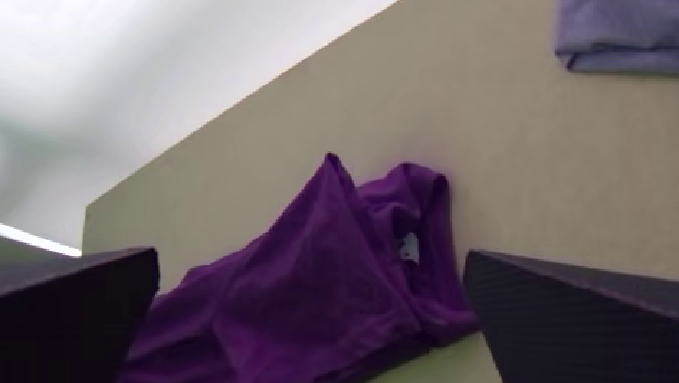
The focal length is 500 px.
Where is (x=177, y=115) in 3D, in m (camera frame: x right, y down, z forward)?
(-0.242, -0.111, 0.707)

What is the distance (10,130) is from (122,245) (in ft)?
0.914

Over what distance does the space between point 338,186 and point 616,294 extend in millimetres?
320

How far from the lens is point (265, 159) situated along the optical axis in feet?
1.822

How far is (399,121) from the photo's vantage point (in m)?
0.442

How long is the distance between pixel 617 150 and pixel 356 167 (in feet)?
0.782

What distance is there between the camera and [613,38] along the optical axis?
0.301 meters

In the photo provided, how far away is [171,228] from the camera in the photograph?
652 millimetres

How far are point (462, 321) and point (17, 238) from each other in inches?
48.01

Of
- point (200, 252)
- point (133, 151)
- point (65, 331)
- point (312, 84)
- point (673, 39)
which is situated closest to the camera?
point (65, 331)

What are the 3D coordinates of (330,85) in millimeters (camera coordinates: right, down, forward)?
(-10, -112, 515)

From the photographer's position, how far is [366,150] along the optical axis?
0.459m

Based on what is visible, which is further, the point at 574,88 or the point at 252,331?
the point at 252,331

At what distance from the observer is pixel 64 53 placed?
0.560 metres

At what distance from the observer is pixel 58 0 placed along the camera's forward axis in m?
0.479

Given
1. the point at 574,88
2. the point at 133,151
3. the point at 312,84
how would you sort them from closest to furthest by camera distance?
the point at 574,88 → the point at 312,84 → the point at 133,151

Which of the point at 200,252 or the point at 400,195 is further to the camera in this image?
the point at 200,252

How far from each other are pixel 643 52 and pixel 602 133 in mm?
67

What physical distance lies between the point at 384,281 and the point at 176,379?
0.345m

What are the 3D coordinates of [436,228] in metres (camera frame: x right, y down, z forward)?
(0.075, 0.029, 0.376)

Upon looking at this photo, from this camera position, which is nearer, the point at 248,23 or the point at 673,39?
the point at 673,39

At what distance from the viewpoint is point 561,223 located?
321mm

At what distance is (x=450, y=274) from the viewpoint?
36.3 cm
